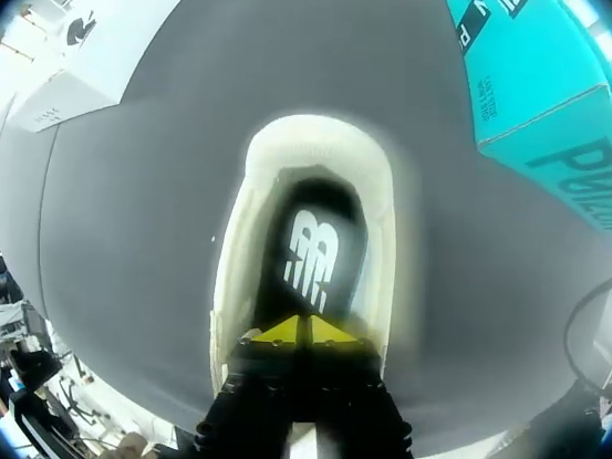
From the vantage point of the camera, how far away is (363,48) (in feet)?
0.558

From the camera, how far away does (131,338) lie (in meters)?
0.186

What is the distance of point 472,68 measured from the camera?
0.151 meters

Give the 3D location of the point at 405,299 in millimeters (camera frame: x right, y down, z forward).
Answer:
(81, 56, 172)

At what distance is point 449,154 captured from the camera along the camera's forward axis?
0.168 meters

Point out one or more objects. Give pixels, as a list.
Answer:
- dark insole (312,241)

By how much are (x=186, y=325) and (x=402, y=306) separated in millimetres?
190

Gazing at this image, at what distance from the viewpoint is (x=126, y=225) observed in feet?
0.601

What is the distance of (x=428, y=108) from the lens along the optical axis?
0.168m

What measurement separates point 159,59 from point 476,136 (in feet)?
1.154

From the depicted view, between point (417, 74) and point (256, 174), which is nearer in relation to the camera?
point (256, 174)

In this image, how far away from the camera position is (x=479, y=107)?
5.91 inches

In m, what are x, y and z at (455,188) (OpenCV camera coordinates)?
(0.128, -0.036, 0.168)

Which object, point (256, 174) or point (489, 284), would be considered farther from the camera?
point (489, 284)

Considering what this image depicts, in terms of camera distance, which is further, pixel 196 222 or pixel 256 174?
pixel 196 222

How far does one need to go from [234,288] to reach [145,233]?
0.481 feet

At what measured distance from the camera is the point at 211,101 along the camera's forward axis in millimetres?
177

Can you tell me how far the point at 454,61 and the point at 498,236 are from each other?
191 millimetres
